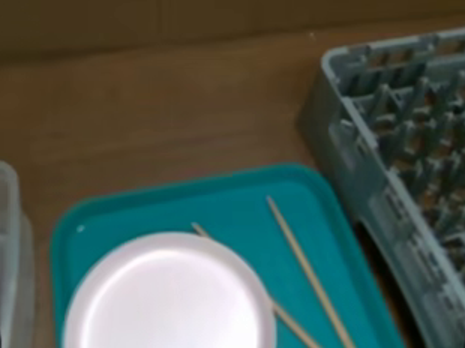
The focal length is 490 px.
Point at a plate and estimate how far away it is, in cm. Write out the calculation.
Location: (170, 321)
Endpoints: (63, 330), (275, 330)
Apparent size = 275 − 63 = 212 px
Real size ≈ 18.8 cm
Distance from the camera = focal length × real size ÷ apparent size = 490 × 18.8 ÷ 212 = 43.5 cm
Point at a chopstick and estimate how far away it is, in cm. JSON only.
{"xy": [281, 219], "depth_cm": 53.3}
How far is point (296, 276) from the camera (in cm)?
50.0
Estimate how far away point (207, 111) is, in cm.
61.9
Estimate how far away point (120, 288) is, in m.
0.46
